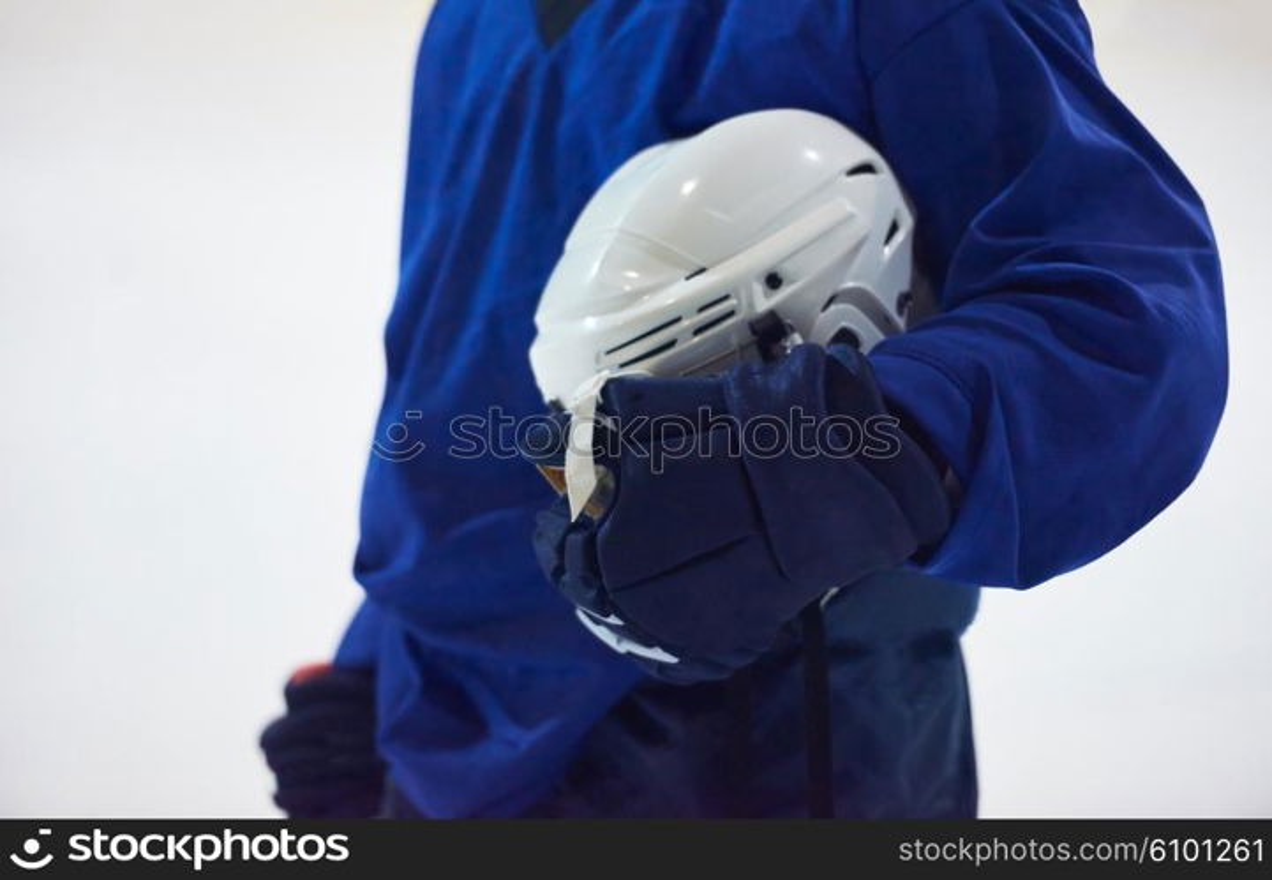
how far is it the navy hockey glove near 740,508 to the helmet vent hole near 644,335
0.21 m
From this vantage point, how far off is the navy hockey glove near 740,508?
1.36 m
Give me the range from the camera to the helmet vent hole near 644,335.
1.52 m
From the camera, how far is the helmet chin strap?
1.40 m
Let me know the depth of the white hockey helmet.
1.54 m
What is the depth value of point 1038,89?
1.48 m
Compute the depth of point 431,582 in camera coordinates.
1.80 m
